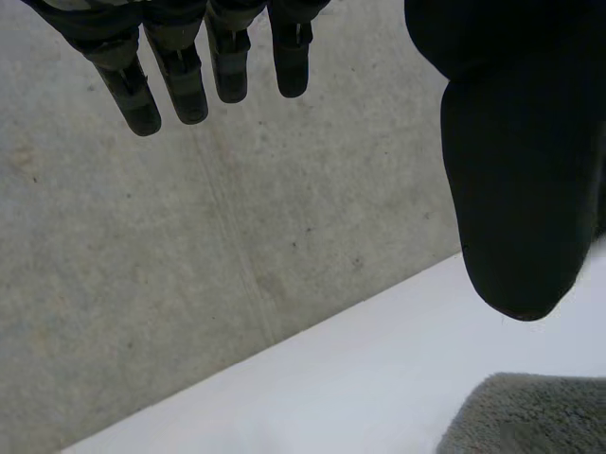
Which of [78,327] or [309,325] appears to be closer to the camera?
[78,327]

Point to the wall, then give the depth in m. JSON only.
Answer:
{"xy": [238, 237], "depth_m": 0.640}

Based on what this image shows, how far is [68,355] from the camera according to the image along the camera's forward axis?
1.744ft

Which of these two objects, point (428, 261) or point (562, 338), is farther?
point (428, 261)

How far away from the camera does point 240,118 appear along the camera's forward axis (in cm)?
65.2

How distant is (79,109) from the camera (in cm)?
55.3

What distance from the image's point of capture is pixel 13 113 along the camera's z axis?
521 mm

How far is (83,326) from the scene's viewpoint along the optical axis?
542 mm

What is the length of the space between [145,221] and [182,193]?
0.07 m

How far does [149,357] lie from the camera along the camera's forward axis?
574mm

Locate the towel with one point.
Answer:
(530, 416)

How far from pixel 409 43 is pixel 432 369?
27.40 inches

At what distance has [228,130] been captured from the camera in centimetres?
64.3

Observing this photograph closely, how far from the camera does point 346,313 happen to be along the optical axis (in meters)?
0.69

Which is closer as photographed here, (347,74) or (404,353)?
(404,353)

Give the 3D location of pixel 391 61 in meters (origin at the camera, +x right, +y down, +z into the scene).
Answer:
(0.187, -0.362, 0.790)

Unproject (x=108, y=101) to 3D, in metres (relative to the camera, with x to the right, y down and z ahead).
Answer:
(-0.302, -0.199, 0.569)

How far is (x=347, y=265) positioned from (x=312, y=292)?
0.09 meters

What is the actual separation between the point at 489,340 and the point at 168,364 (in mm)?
467
